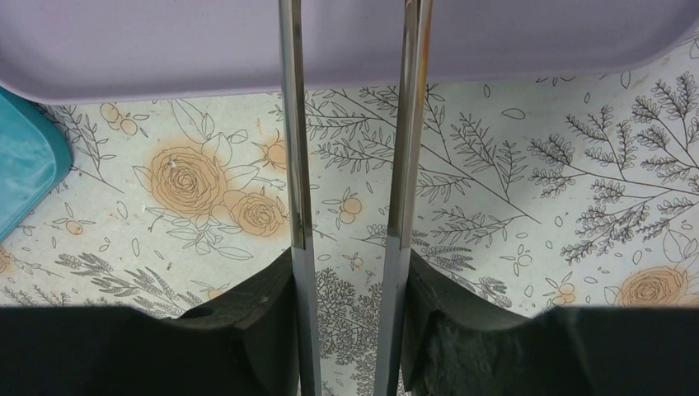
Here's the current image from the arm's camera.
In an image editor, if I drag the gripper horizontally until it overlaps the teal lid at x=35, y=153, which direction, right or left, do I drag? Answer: left
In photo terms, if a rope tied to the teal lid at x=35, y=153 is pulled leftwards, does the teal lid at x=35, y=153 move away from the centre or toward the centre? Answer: away from the centre
